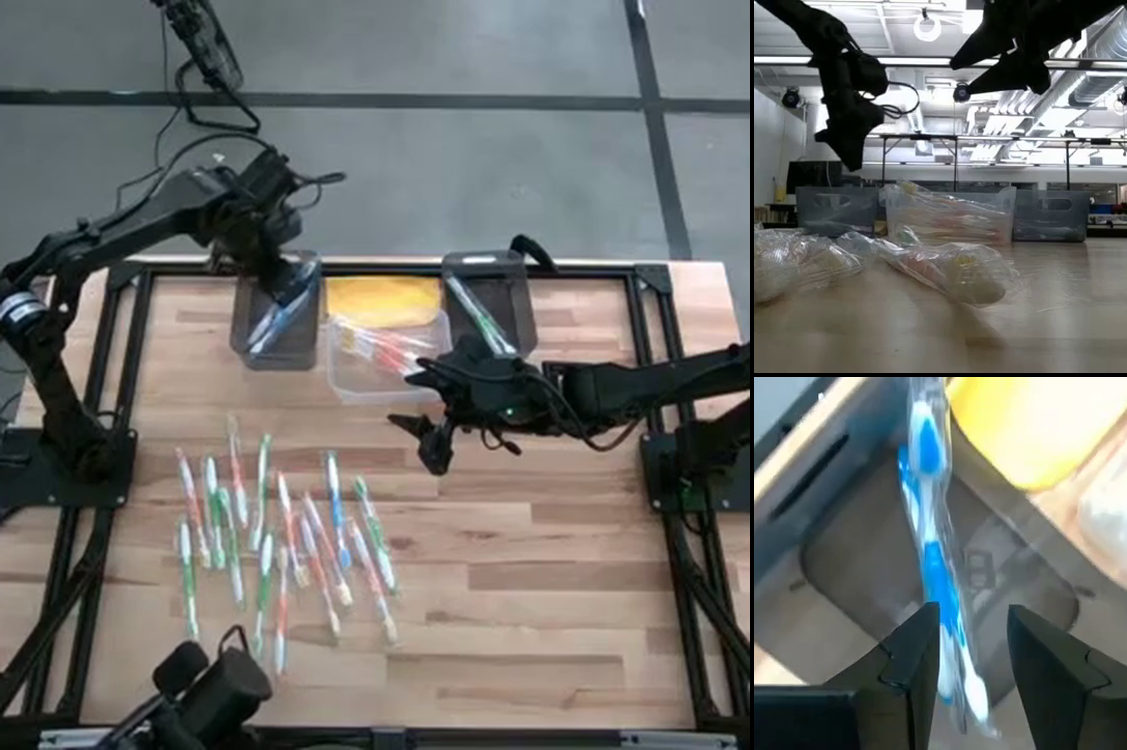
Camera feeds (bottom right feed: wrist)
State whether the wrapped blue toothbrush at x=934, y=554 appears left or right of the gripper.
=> left
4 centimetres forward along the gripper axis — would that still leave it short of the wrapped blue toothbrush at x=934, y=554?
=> yes
